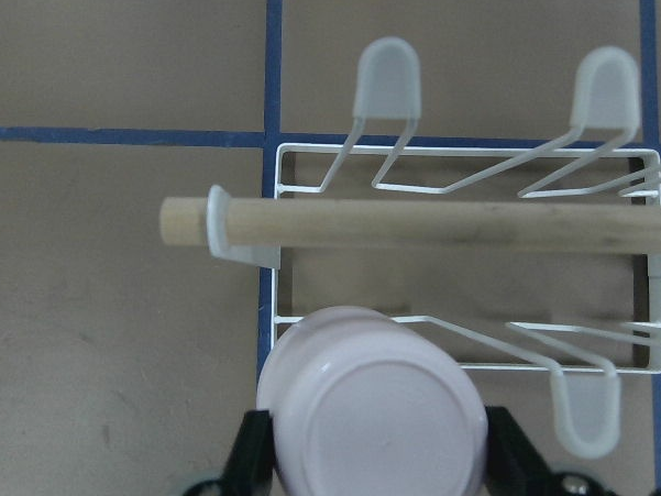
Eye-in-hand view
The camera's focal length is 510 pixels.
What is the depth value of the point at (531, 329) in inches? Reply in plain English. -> Looks like 12.0 inches.
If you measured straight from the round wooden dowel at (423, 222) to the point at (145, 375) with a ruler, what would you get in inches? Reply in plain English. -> It's about 9.2 inches.
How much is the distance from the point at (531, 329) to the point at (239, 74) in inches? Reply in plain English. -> ~9.4 inches
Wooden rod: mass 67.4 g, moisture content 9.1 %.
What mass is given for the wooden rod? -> The wooden rod's mass is given as 67.4 g.
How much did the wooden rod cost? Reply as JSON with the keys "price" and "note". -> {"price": null, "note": "The price can't be told from the photo."}
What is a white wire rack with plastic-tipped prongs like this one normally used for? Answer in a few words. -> Holding or drying items such as cups.
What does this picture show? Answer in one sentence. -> A gripper holds a pale, round, cup-like object near a white wire rack with plastic-tipped prongs and a wooden rod, above a tan surface marked with blue lines.
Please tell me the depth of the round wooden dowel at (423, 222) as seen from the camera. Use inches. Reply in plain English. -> Depth: 5.3 inches.
